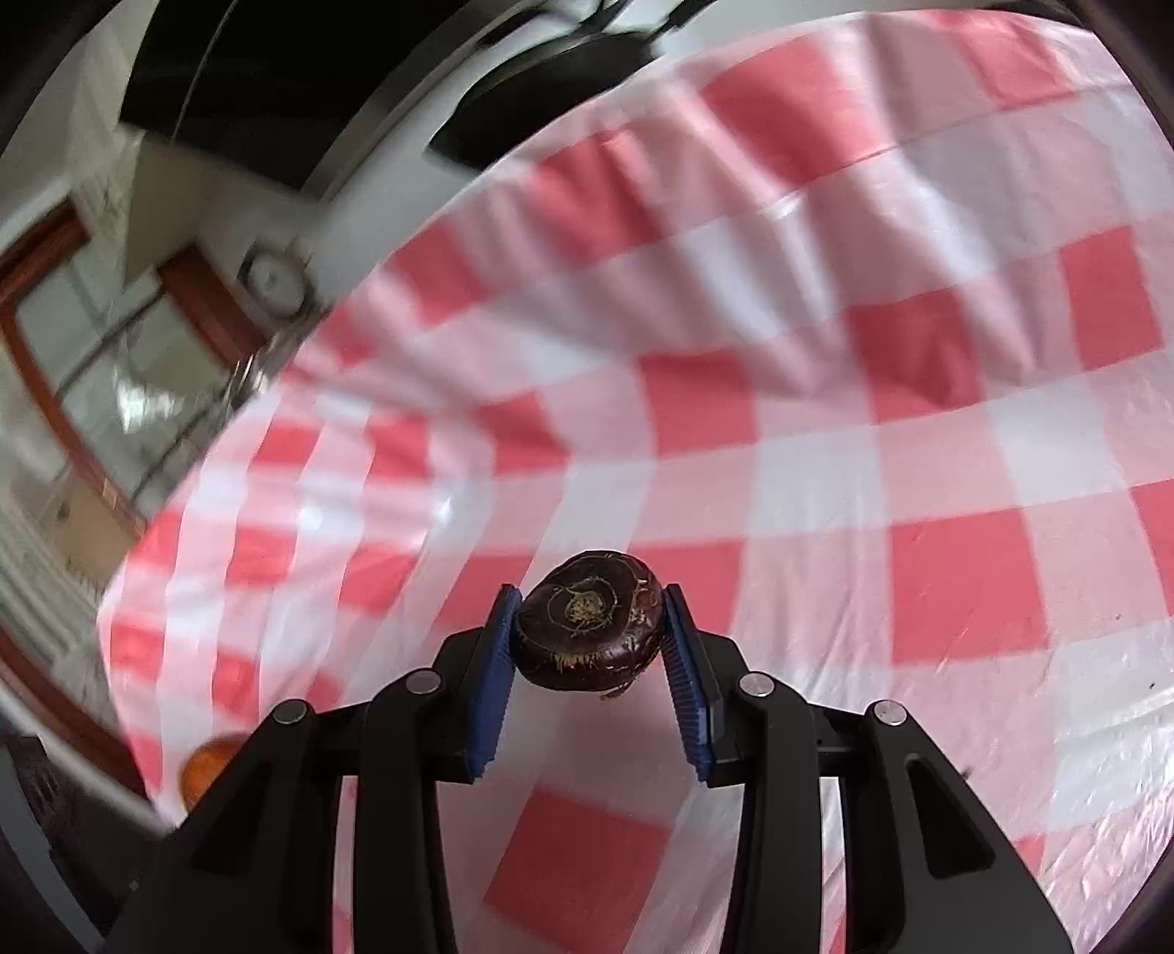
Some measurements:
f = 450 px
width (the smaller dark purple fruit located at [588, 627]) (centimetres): 3.6
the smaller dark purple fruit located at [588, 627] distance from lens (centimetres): 10.4
